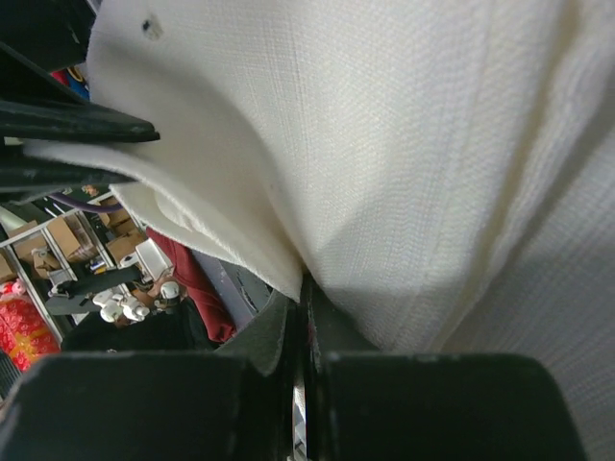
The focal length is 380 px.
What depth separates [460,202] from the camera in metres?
0.065

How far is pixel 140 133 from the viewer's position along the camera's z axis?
108 millimetres

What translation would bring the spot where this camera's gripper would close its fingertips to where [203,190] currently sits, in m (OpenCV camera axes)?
(-0.030, -0.033, -0.033)

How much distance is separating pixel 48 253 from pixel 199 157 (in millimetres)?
4010

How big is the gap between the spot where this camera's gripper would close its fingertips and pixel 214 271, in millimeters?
333

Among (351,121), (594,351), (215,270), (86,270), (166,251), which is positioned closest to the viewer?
(594,351)

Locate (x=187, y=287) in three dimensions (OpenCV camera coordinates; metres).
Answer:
(-0.200, 0.096, 0.638)

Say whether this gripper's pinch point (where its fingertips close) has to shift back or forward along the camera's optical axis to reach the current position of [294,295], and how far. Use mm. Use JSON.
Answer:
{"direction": "back", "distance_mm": 31}

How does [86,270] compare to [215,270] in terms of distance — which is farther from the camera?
[86,270]

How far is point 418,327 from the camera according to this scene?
3.49 inches

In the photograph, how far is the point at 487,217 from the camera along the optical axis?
0.205 ft

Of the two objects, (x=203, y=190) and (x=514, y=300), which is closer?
(x=514, y=300)

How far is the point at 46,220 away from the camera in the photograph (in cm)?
352.3

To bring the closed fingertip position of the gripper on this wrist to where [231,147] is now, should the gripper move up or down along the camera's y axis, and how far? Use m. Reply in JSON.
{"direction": "up", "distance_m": 0.047}

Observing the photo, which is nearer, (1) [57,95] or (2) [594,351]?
(2) [594,351]

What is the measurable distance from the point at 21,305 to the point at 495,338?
3858 mm

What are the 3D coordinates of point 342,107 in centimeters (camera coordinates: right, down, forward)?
(0.8, -2.6, 8.0)

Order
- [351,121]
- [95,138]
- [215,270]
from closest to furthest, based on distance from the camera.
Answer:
[351,121], [95,138], [215,270]

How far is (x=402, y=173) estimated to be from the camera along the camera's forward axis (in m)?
0.073

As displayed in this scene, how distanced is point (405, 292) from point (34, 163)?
10.7 centimetres

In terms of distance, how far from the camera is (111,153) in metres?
0.108

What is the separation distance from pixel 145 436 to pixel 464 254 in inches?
2.34

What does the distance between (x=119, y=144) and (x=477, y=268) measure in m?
0.102

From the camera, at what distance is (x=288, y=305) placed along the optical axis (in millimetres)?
109

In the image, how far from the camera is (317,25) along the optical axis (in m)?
0.074

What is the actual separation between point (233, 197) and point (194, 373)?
91mm

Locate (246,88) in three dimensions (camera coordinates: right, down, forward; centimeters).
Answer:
(-1.6, -3.9, 10.2)
